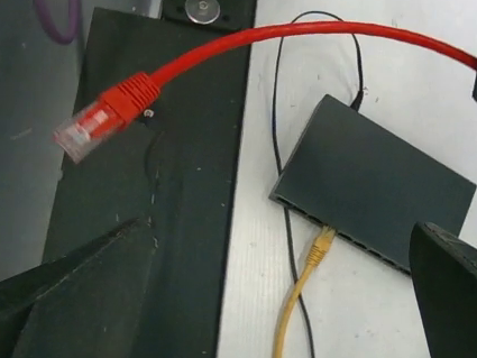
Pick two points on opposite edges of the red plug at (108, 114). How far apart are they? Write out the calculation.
Physical span ≈ 1.3 cm
Endpoints: (97, 100), (119, 129)
Span in the image = √((119 - 97)² + (129 - 100)²) = 36 px
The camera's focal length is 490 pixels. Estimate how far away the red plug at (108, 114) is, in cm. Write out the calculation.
Distance from the camera = focal length · physical span / span in the image = 490 · 1.3 / 36 = 17.7 cm
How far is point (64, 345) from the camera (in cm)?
9.1
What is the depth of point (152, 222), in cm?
37.4
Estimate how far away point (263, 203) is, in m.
0.403
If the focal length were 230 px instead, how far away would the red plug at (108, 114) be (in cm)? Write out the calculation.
Distance from the camera = focal length · physical span / span in the image = 230 · 1.3 / 36 = 8.3 cm
